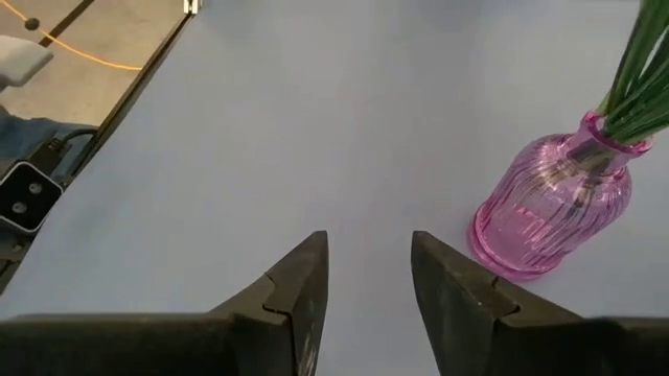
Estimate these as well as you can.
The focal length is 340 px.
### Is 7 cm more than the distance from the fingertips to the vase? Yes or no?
no

